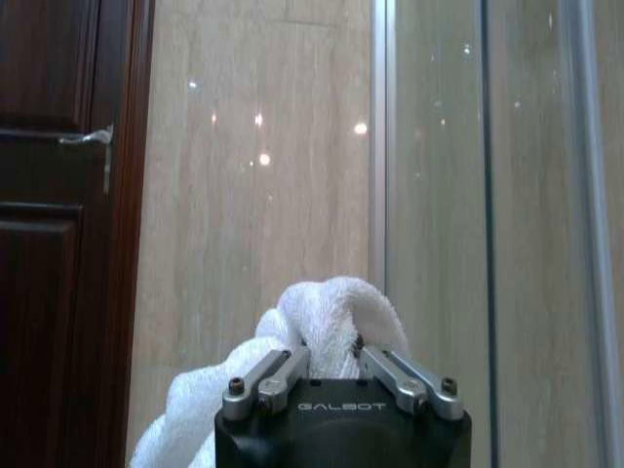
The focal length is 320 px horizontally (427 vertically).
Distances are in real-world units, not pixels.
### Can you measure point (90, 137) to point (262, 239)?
About 49.6 cm.

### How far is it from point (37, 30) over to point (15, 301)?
About 53.1 cm.

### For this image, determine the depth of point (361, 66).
About 84.3 cm.

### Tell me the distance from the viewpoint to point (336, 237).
About 79.7 cm.

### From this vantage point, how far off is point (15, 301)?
About 77.5 cm.

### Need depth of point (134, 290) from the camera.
About 74.7 cm.

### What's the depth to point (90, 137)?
About 81.3 cm.

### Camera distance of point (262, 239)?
About 78.3 cm.

